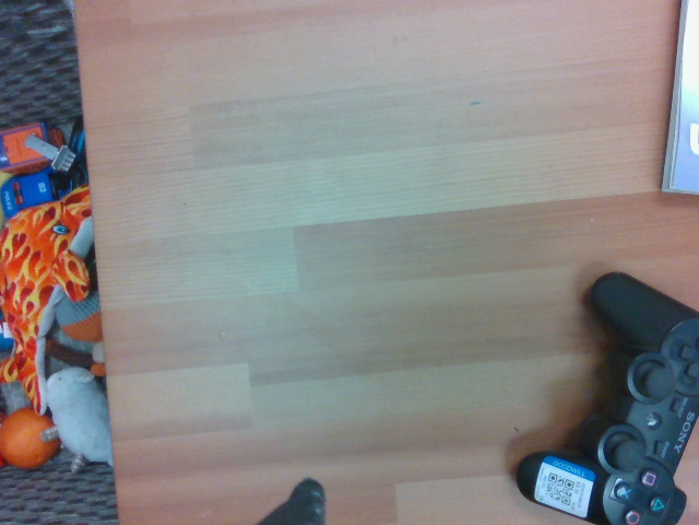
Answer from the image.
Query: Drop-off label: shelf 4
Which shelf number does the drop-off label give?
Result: Shelf 4
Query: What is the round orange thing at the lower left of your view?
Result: An orange ball-shaped object
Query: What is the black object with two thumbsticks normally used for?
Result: It is normally used for playing video games.
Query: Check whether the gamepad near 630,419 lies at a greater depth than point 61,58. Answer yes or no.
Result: No
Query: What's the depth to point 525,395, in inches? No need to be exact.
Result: 17
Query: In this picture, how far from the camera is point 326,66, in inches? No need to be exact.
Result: 17
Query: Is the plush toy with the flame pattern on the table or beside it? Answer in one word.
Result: Beside
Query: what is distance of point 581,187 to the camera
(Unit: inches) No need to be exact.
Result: 17
